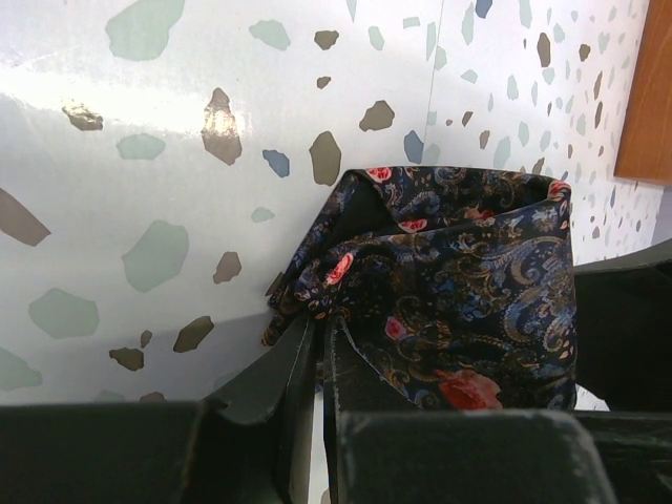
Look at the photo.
I want to know how far point 484,60 is from point 479,487. Measure in centimetres. No need to be exact. Leave out the unit. 21
checking depth order, point 79,37 or point 487,113 nearer the camera? point 79,37
How much further from the lens than point 516,271 is point 484,60? Measure in centimetres. No need to be exact. Leave out the unit. 8
